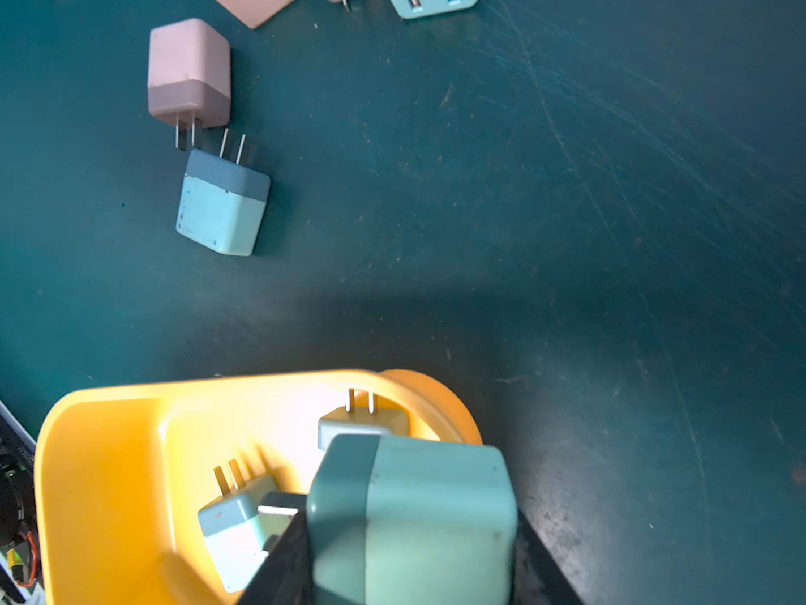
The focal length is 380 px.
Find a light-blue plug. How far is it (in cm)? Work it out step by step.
Pixel: (432, 548)
Edge pixels: (308, 536), (513, 558)
Span in the image = sqrt((513 - 308)^2 + (558 - 536)^2) = 206 px
True span: about 4.3 cm
Distance = focal length * true span / span in the image = 380 * 4.3 / 206 = 7.9 cm
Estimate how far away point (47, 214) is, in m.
0.296
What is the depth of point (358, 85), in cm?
20.1
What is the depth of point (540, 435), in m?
0.178
